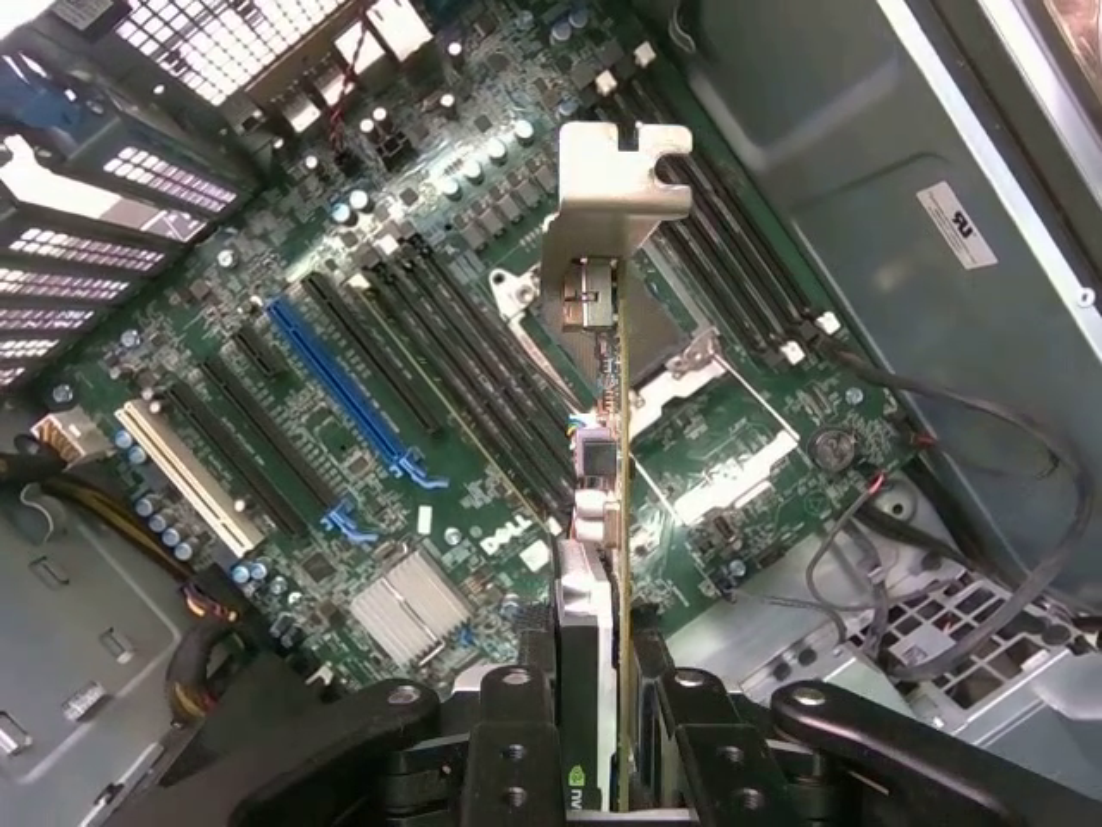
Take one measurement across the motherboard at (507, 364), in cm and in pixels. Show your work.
Physical span ≈ 30.7 cm
Edges: (235, 582), (746, 174)
Apparent span = sqrt((746 - 235)^2 + (582 - 174)^2) = 654 px
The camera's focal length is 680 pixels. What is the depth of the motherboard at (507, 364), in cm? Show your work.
Distance from the camera = focal length * physical span / apparent span = 680 * 30.7 / 654 = 31.9 cm
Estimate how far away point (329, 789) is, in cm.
8.8
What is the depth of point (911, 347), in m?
0.288
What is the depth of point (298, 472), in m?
0.320
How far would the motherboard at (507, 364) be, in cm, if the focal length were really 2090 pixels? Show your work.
Distance from the camera = focal length * physical span / apparent span = 2090 * 30.7 / 654 = 98.1 cm
